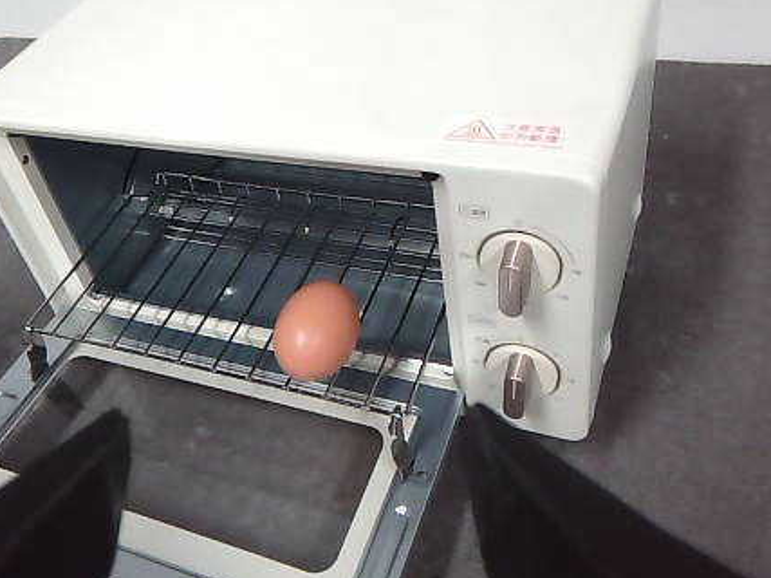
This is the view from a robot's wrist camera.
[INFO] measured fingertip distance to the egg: 304 millimeters
